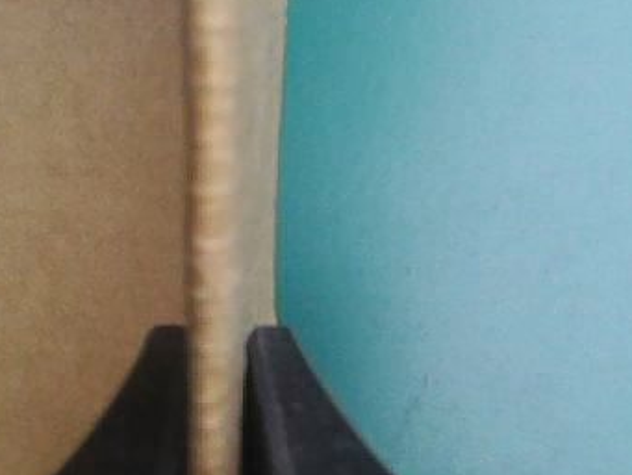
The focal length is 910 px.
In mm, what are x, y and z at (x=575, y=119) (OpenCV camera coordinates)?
(98, -45, 360)

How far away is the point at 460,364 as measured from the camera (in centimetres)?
33.6

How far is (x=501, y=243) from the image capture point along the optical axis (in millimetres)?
348

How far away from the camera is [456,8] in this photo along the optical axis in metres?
0.379

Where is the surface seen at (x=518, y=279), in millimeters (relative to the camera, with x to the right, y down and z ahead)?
(72, 14, 343)

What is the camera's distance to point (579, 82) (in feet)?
1.196

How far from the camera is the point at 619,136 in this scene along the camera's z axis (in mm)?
357

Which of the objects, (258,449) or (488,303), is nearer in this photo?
(258,449)

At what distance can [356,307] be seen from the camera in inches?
13.54

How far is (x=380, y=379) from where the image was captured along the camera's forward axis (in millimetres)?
335

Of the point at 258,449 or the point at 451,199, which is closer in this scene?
the point at 258,449

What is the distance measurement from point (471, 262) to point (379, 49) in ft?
0.314

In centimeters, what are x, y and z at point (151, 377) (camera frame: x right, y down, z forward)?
(-1.8, 1.6, 10.2)

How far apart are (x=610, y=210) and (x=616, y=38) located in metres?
0.071

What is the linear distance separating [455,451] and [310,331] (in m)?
0.063

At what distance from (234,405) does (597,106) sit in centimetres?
29.4

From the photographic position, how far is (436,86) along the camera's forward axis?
1.211ft

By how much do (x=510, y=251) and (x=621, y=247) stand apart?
0.123 feet

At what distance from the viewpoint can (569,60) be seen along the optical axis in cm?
36.8

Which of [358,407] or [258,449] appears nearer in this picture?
[258,449]

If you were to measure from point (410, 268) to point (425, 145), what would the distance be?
50 mm
